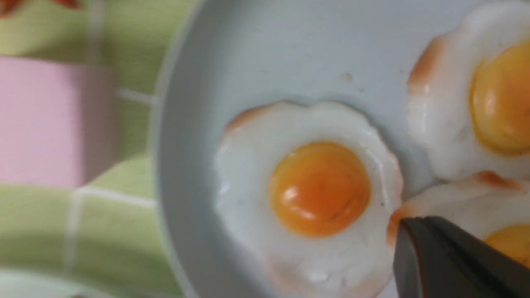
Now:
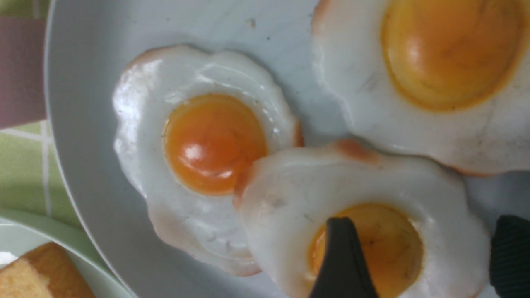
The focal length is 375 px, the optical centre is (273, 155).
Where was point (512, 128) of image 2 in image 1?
out of view
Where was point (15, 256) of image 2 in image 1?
out of view
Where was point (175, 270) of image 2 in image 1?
out of view
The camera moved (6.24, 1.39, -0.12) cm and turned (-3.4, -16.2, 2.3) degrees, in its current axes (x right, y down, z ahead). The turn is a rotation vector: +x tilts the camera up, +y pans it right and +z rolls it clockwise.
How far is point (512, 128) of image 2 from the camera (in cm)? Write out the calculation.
Match in image 1: out of view, so can't triangulate
Depth: about 10.8 cm
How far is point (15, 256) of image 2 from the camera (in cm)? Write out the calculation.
Match in image 1: out of view, so can't triangulate
Depth: about 17.4 cm
